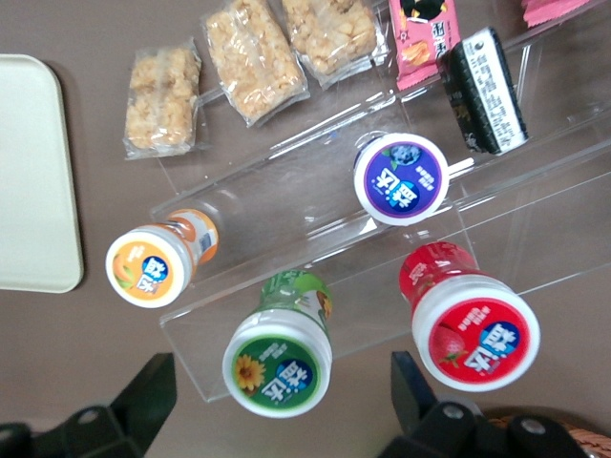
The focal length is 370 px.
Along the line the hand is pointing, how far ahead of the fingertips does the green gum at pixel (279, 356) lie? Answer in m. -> 0.026
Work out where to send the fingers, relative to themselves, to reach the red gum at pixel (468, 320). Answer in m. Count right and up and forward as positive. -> (+0.082, +0.010, +0.015)
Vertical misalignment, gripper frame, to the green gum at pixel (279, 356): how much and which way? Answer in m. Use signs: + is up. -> -0.013
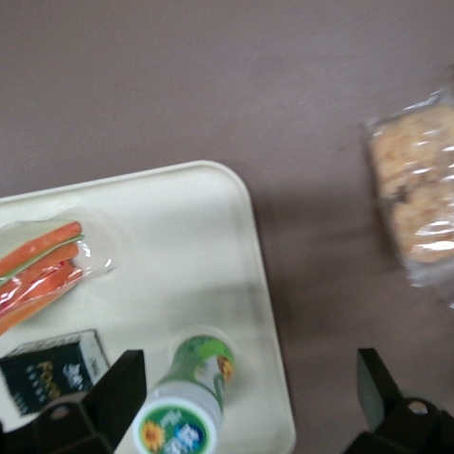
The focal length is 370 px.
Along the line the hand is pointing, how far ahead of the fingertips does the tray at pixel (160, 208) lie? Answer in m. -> 0.138
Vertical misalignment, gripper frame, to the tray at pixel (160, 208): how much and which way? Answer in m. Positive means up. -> +0.051
